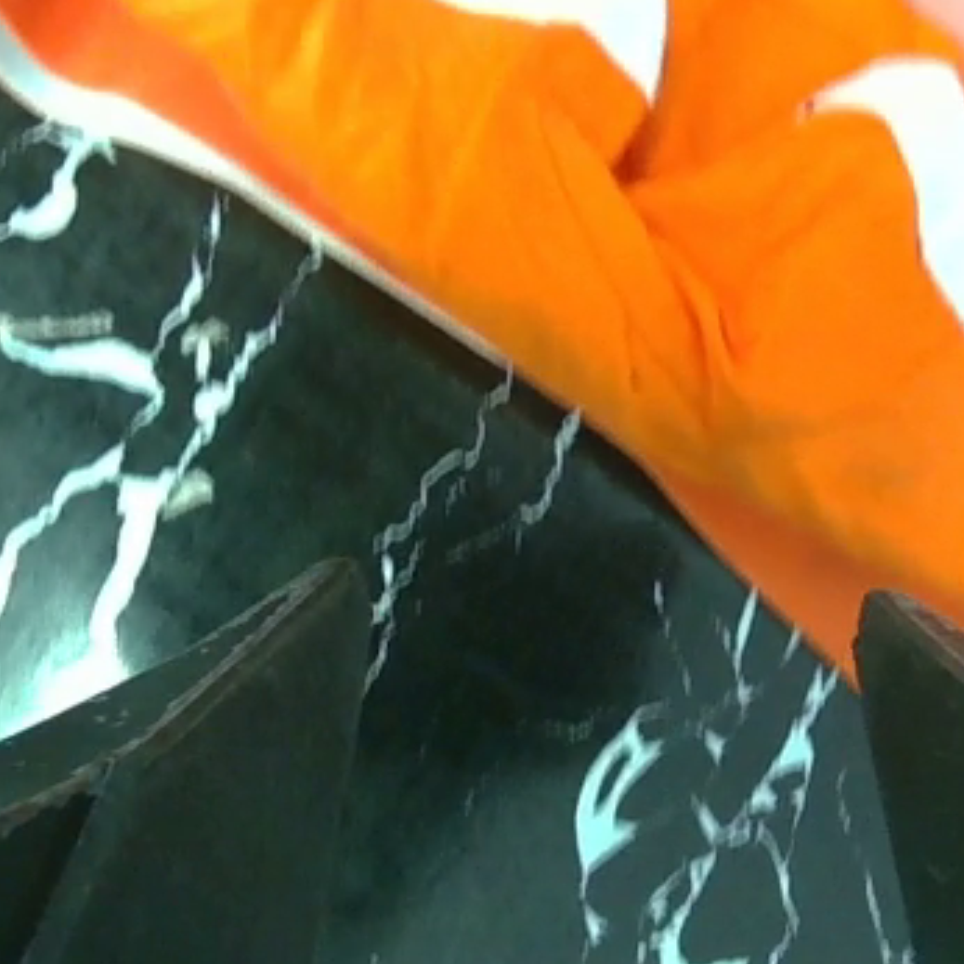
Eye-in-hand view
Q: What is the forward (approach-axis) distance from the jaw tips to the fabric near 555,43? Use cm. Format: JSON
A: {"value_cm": 5.0}
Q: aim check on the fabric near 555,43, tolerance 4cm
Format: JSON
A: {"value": false}
